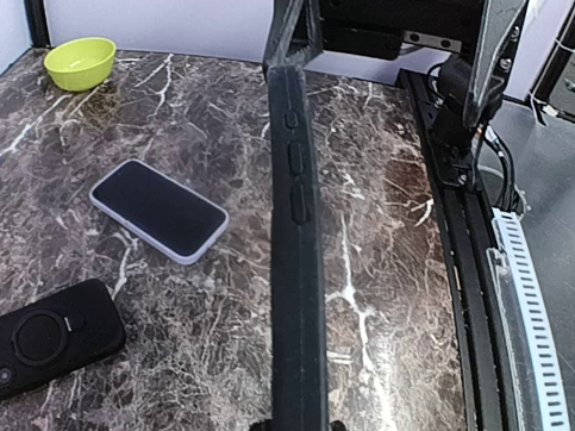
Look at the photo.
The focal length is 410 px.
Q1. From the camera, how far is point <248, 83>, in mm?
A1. Maybe 604 mm.

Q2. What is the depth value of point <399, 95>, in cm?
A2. Approximately 64.4 cm.

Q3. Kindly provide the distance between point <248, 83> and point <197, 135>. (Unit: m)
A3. Best guess: 0.148 m.

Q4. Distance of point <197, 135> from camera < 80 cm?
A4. Yes

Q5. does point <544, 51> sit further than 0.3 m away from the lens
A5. Yes

